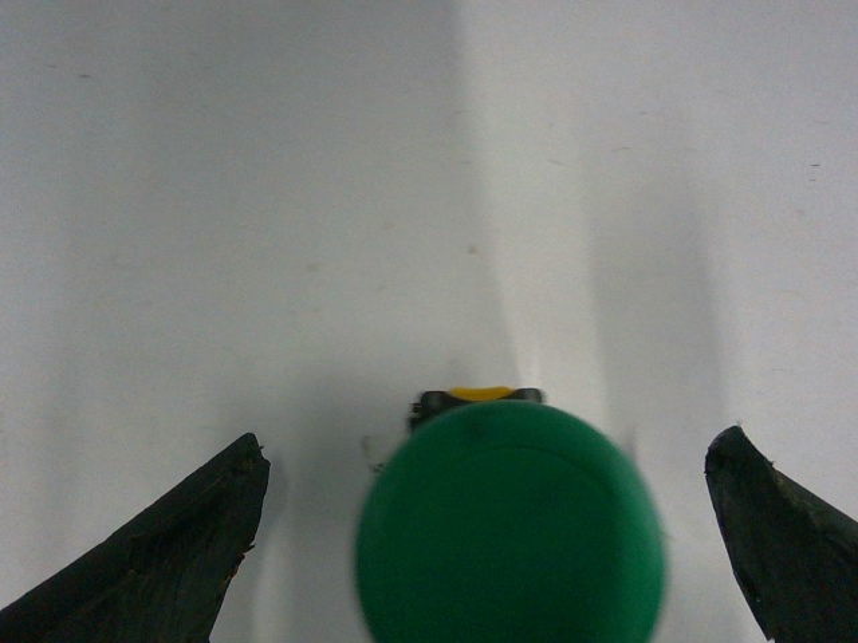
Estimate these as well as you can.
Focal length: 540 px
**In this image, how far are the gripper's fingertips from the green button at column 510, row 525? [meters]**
about 0.032 m

